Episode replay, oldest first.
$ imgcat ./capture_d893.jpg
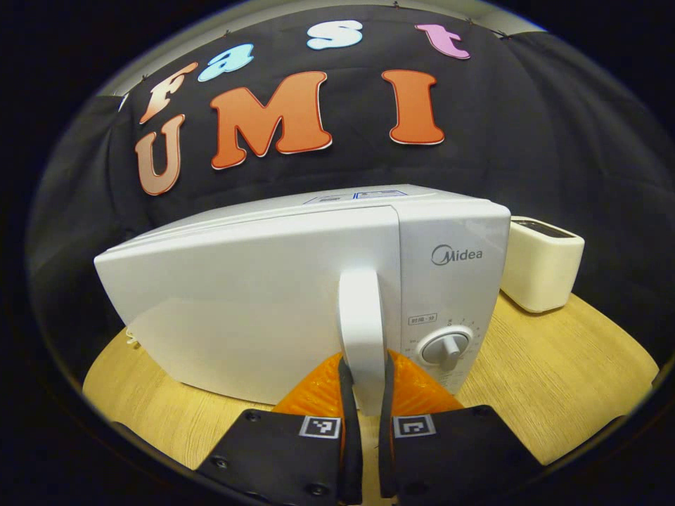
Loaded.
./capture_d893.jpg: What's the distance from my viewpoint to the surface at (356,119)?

approximately 19.6 in

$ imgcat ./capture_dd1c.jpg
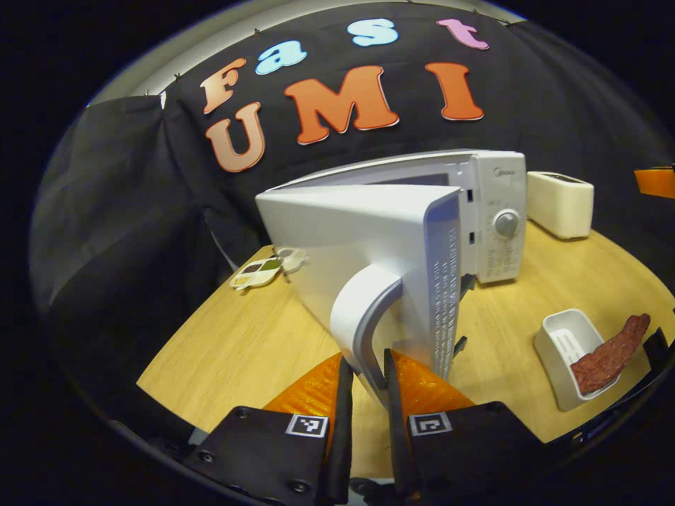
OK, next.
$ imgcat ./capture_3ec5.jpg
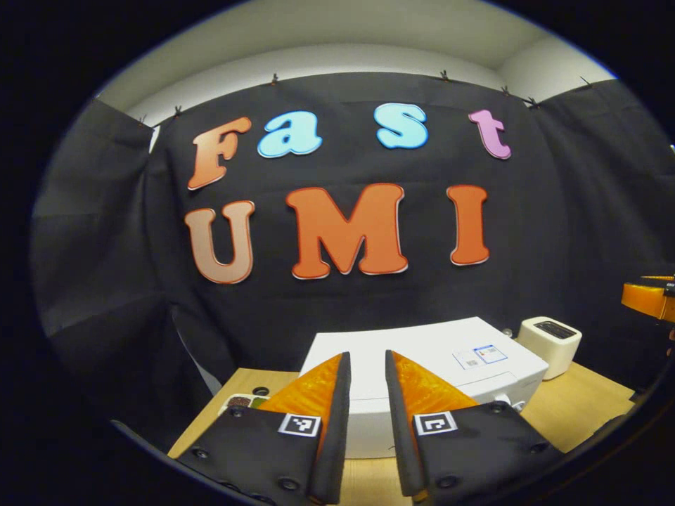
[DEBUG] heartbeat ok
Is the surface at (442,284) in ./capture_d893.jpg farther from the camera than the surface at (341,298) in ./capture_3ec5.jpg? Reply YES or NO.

NO

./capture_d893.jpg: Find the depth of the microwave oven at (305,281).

approximately 4.6 in

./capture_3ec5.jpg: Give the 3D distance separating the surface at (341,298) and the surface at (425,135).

approximately 27.9 in

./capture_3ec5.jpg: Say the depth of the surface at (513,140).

approximately 24.1 in

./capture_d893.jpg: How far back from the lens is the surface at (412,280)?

approximately 4.5 in

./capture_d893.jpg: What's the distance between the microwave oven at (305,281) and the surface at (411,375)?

approximately 3.1 in

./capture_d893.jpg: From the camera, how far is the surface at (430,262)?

approximately 4.3 in

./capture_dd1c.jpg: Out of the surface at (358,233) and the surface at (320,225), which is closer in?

the surface at (358,233)

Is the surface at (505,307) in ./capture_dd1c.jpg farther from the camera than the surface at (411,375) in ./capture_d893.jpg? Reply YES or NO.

YES

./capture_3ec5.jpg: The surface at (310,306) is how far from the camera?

approximately 28.3 in

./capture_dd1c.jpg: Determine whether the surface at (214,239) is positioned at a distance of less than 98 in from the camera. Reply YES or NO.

YES

